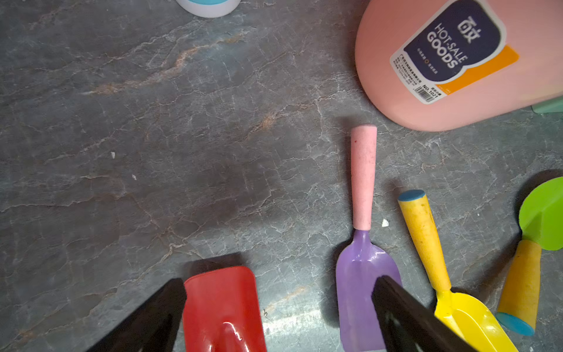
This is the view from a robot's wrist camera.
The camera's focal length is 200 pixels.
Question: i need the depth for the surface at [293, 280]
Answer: About 7.9 inches.

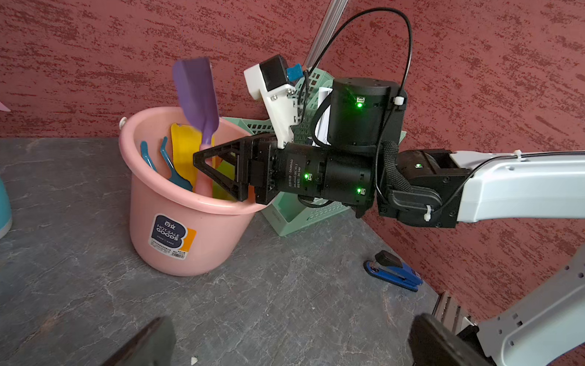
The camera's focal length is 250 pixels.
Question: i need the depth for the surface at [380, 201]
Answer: About 10.0 inches.

